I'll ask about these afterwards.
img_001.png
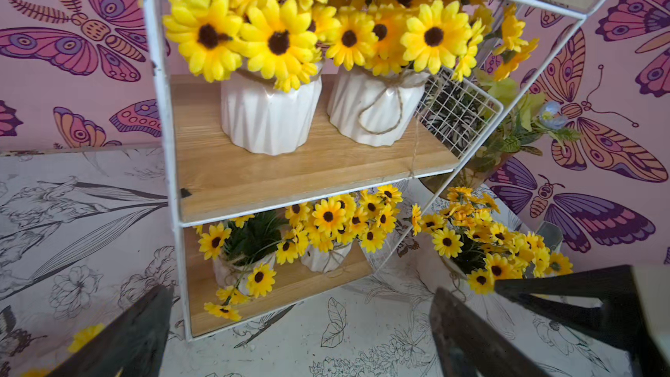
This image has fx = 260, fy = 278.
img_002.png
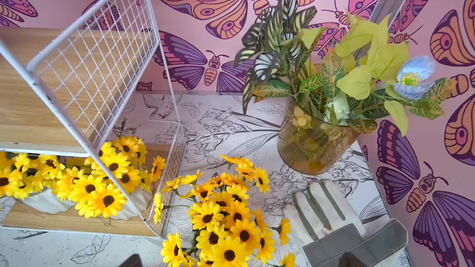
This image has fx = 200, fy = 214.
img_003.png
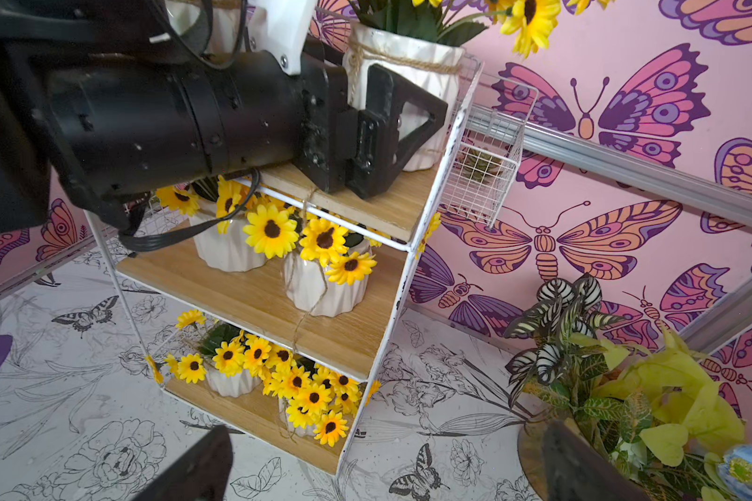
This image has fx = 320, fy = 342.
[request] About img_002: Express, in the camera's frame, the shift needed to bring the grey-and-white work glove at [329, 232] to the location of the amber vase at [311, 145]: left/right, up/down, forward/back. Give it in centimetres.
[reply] Left: 3.0 cm; up: 15.4 cm; forward: 1.0 cm
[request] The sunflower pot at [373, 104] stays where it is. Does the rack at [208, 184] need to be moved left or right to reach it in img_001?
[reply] Right
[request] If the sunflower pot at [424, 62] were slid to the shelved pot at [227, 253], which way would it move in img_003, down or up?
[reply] Down
